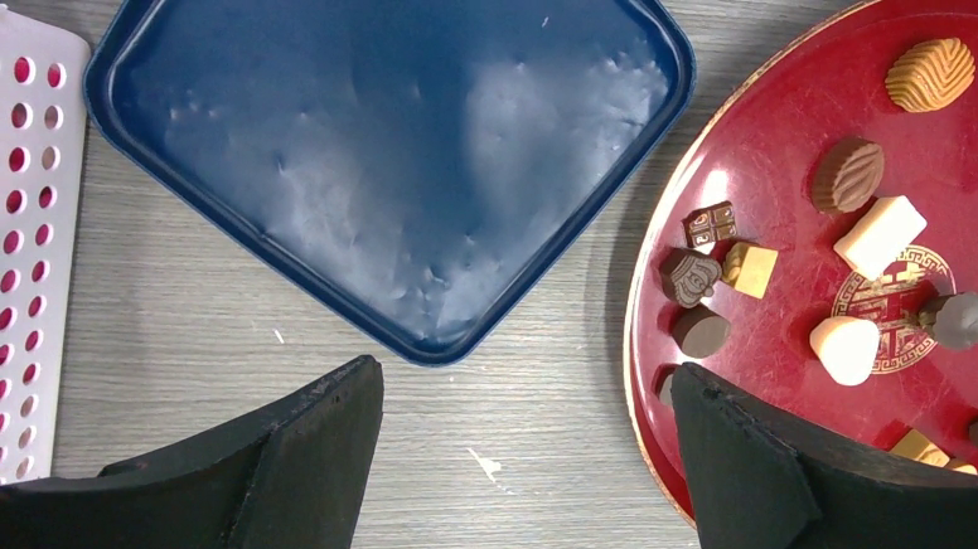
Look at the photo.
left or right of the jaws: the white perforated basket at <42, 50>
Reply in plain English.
Should be left.
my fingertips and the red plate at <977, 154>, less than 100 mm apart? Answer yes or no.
no
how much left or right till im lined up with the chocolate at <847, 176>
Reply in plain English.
Approximately 144 mm to the right.
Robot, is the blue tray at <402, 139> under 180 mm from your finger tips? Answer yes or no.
yes
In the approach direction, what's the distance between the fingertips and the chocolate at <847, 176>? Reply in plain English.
That'd be 119 mm.
